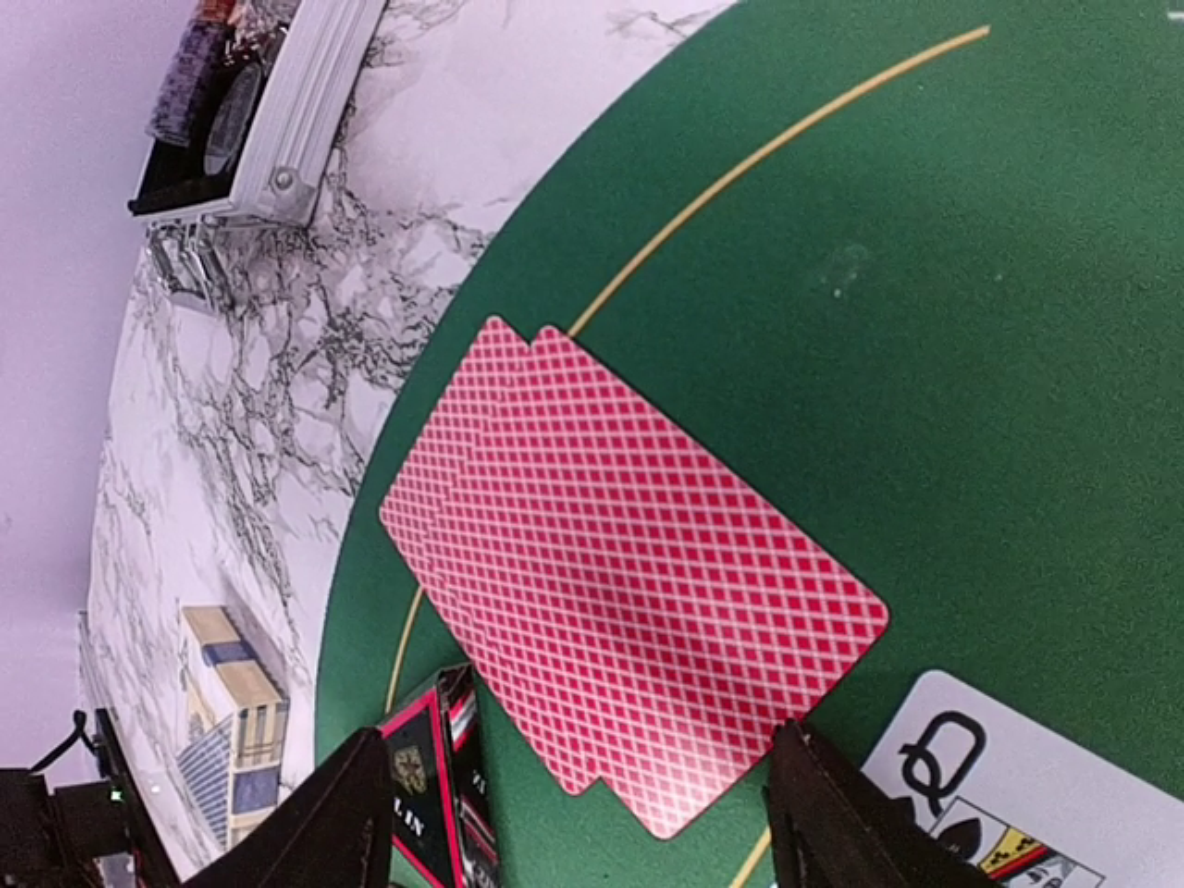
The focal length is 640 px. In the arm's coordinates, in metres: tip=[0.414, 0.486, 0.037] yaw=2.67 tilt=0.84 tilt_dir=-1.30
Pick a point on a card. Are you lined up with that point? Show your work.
Card: pixel (1012, 796)
Going straight down, the gripper lands at: (650, 729)
Error right in the picture ≈ 0.066 m
Error up in the picture ≈ -0.006 m
Picture right, in the arm's axes = (cos(yaw), sin(yaw)) = (cos(2.67), sin(2.67)) = (-0.891, 0.454)
Picture up, in the arm's axes = (-sin(yaw), cos(yaw)) = (-0.454, -0.891)
Move = error right · picture right + error up · picture up = 0.066 · (-0.891, 0.454) + (-0.006) · (-0.454, -0.891) = (-0.056, 0.035) m
Goal = tip + move = (0.414, 0.486) + (-0.056, 0.035) = (0.358, 0.521) m
Length of the move = √((-0.056)² + 0.035²) = 0.066 m
Lined up (within 0.02 m)? 0.066 ≥ 0.02, so no
